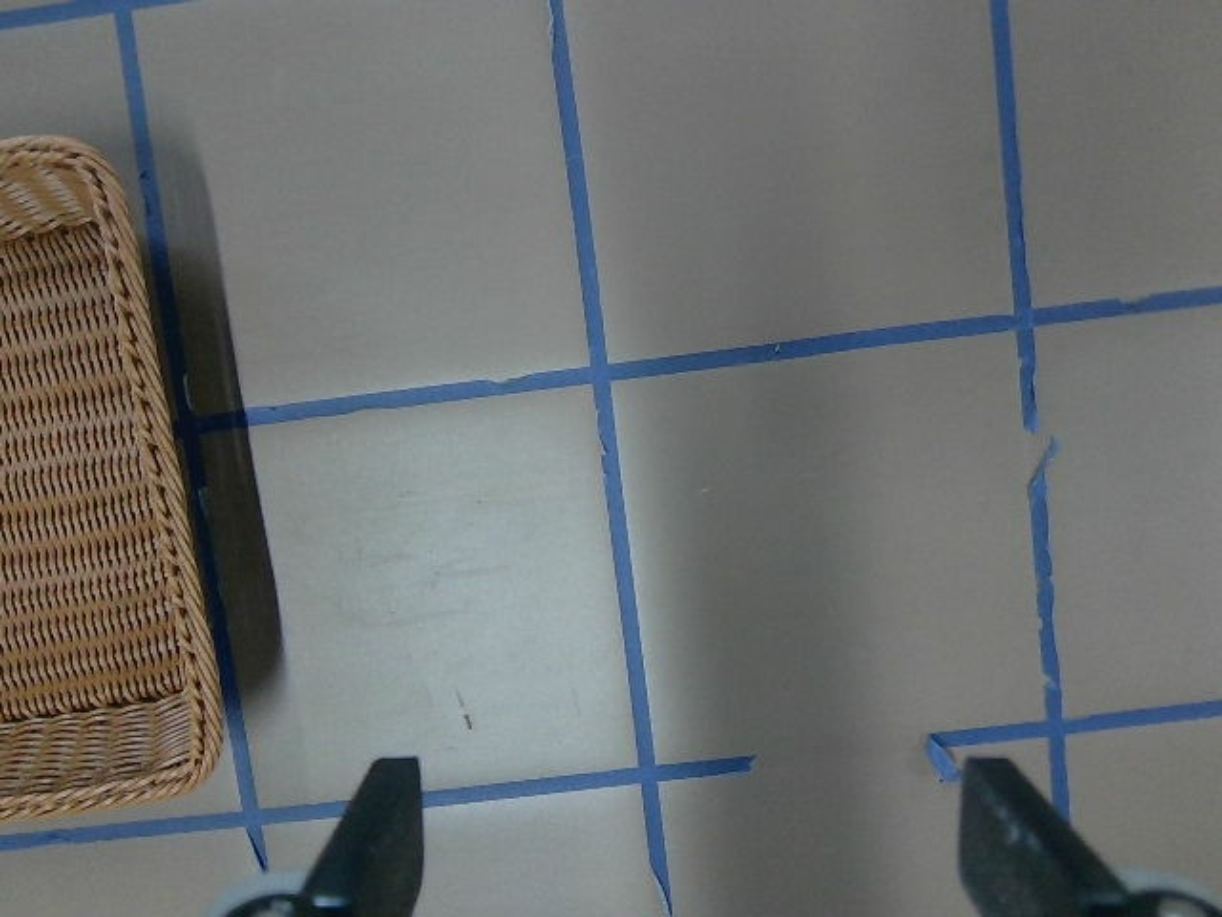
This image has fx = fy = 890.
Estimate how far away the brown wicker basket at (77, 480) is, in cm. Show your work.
Physical size ≈ 32.3 cm
Edges: (111, 169), (111, 805)
Apparent size = 805 - 169 = 636 px
Depth = focal length · physical size / apparent size = 890 · 32.3 / 636 = 45.2 cm
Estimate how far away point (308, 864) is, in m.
0.533
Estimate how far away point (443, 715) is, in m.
0.524
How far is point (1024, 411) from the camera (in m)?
0.502
